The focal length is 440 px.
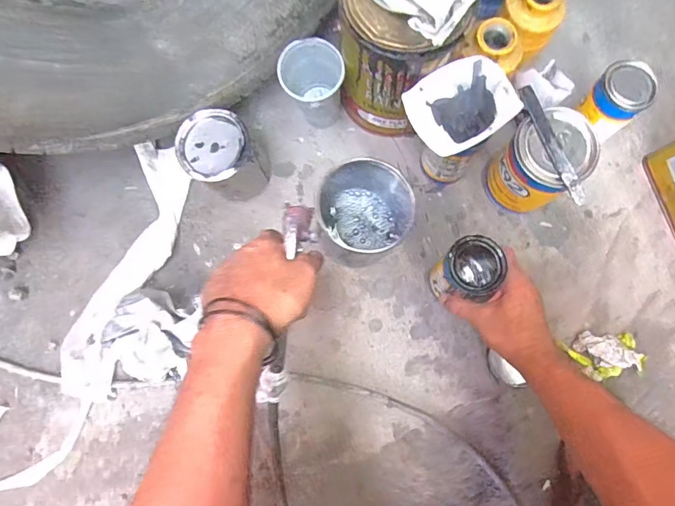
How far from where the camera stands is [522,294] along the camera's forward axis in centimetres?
51.0

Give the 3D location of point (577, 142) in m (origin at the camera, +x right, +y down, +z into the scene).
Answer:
(0.302, -0.139, 0.543)

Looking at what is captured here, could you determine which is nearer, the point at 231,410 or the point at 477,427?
the point at 231,410

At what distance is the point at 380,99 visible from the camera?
0.59 meters

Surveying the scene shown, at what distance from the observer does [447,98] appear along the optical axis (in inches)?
21.45

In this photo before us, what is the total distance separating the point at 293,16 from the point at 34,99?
32.4 cm

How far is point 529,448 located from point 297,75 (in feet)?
2.02

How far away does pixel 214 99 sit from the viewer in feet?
1.99

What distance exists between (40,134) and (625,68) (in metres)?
0.73

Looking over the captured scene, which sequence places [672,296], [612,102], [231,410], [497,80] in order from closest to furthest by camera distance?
[231,410]
[497,80]
[612,102]
[672,296]

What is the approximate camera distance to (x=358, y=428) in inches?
24.41

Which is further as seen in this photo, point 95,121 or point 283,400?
point 283,400

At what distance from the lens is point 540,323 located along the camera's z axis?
0.48 metres

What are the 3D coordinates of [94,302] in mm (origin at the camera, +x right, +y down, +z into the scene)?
(-355, 73, 664)

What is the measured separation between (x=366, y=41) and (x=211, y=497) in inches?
18.20

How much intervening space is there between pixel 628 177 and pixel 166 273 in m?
0.73

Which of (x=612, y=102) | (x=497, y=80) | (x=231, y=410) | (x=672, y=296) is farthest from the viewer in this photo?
(x=672, y=296)

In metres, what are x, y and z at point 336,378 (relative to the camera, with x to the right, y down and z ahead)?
(0.000, 0.180, 0.634)

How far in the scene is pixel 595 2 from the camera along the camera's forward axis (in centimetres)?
72.6

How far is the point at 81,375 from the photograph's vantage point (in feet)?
2.10

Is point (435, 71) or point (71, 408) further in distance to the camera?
point (71, 408)

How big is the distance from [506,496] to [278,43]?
2.216 feet

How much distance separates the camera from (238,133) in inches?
23.34
